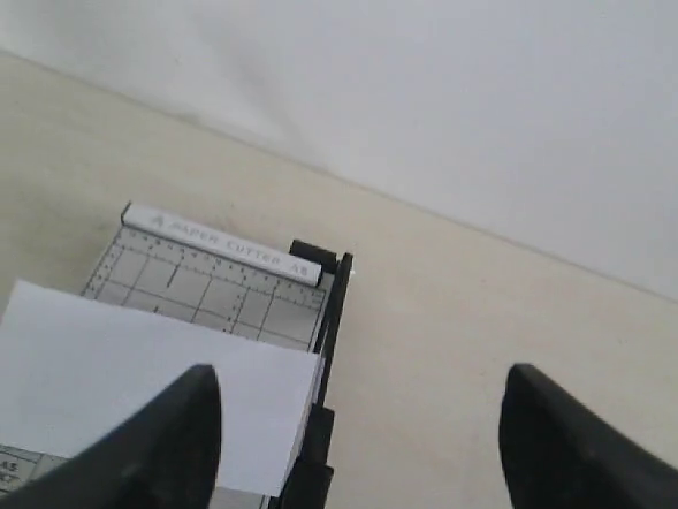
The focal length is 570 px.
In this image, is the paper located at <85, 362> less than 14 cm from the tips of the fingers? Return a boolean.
false
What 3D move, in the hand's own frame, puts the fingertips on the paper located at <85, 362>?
left by 18.9 cm, down by 13.5 cm, forward by 24.0 cm
